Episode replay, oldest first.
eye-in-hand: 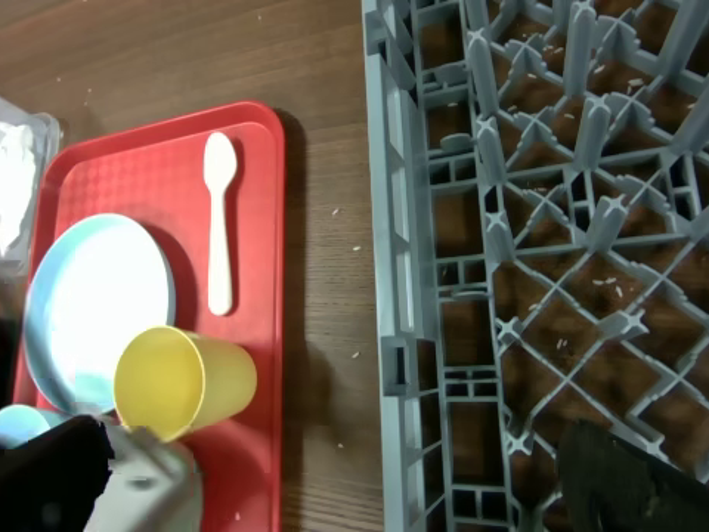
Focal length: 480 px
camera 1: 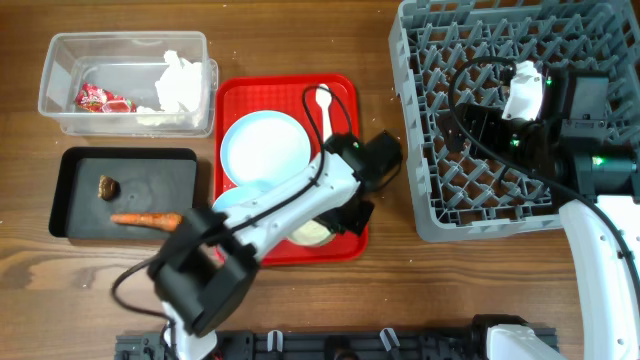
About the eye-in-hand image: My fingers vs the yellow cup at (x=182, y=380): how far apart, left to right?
11.1 cm left, roughly.
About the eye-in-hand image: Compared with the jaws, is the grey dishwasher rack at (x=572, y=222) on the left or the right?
Right, judging by the image.
